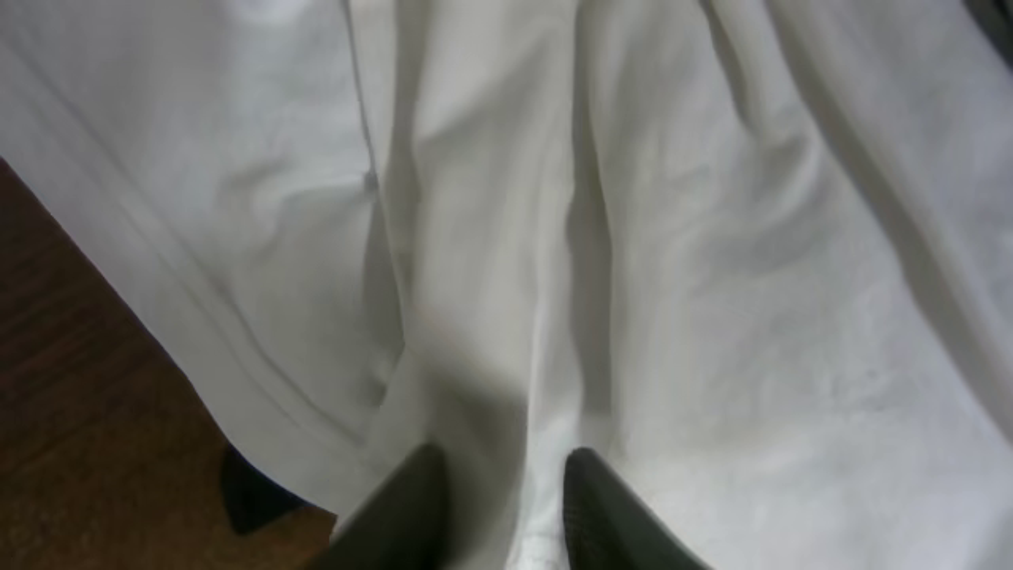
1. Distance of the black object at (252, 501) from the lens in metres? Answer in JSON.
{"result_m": 0.120}
